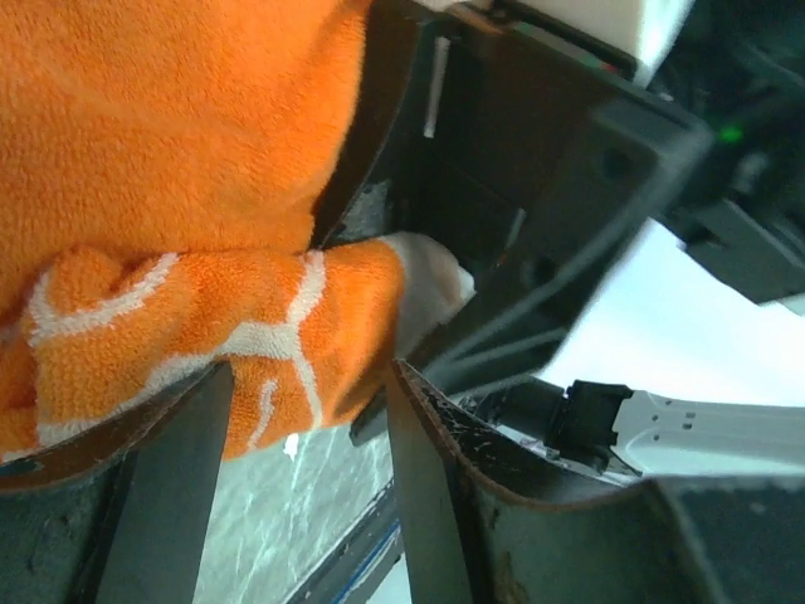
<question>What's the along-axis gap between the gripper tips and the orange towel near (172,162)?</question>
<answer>2.7 centimetres</answer>
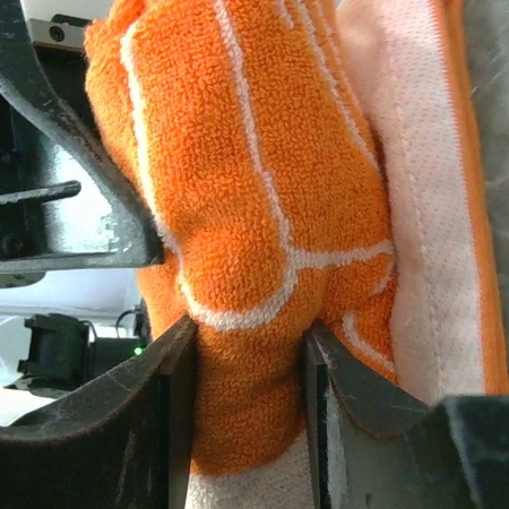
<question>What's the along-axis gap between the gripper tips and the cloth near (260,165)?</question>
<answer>2.1 centimetres</answer>
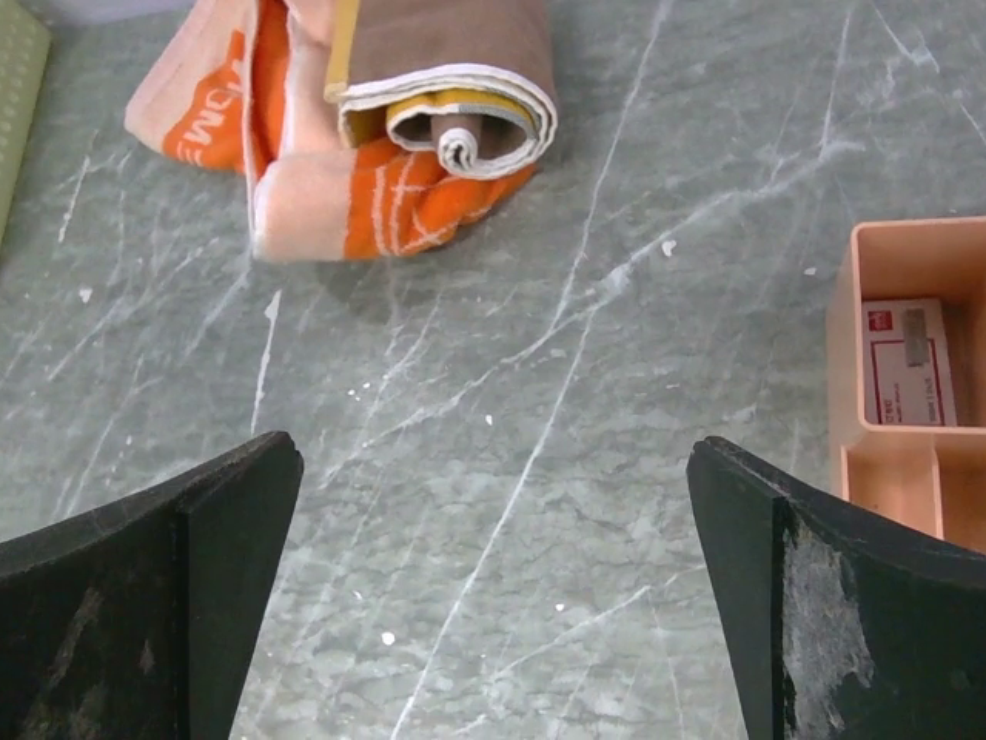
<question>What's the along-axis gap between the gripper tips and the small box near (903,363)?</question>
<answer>12.2 centimetres</answer>
